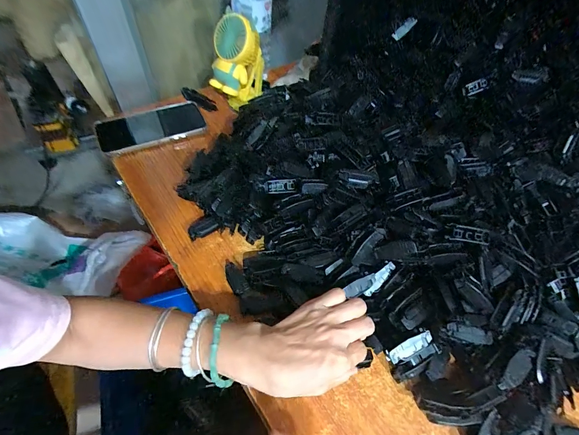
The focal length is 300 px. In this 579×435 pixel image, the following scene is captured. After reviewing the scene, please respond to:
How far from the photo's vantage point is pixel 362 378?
318 mm

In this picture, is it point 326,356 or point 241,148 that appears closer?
point 326,356

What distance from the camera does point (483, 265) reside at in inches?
12.48

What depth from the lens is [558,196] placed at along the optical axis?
0.37 metres

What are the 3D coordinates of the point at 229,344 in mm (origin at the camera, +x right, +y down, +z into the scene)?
(-54, 114, 269)

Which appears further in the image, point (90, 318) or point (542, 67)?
point (542, 67)

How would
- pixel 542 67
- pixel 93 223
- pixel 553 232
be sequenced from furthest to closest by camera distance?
pixel 93 223
pixel 542 67
pixel 553 232

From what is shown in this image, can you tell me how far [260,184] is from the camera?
1.256 feet

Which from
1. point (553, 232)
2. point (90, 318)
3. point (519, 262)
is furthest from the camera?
point (553, 232)

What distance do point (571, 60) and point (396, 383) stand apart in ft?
1.75

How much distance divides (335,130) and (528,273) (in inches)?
11.03

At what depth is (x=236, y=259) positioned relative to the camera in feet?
1.26

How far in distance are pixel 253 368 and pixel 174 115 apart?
17.78 inches

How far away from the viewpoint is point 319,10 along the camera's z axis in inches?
25.38

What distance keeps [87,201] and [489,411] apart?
124.0cm

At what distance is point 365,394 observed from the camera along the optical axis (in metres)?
0.31

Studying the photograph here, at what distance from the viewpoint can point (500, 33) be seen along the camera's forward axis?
491 millimetres

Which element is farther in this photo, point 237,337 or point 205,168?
point 205,168

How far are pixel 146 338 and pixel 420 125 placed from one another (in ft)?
1.51

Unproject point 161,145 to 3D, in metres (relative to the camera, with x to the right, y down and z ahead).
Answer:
(-0.207, -0.115, 0.485)

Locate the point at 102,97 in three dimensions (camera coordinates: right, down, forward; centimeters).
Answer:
(-39.9, -25.4, 64.2)

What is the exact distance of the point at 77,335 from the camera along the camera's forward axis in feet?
0.94

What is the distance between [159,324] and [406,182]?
31.9 centimetres
